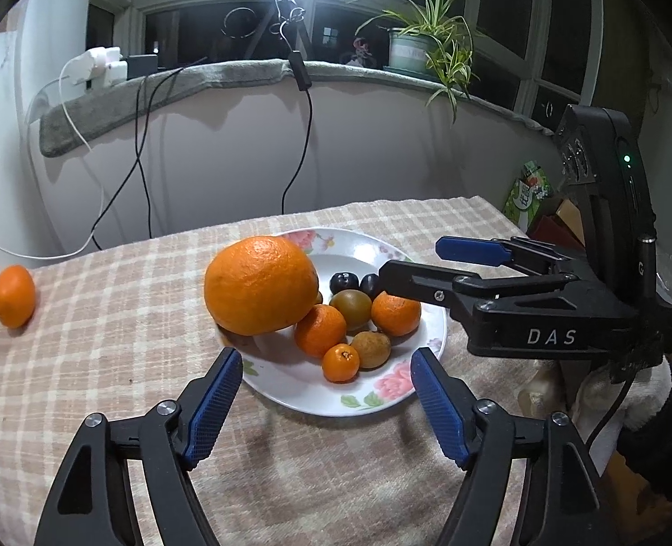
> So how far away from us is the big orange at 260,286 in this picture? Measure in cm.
14.2 centimetres.
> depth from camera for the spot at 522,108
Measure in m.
1.378 metres.
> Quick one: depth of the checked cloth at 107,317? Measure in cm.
19.5 centimetres.
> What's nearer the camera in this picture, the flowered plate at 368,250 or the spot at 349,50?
The flowered plate at 368,250.
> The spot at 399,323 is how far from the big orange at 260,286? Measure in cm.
10.4 centimetres.
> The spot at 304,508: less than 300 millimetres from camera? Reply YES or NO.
YES.
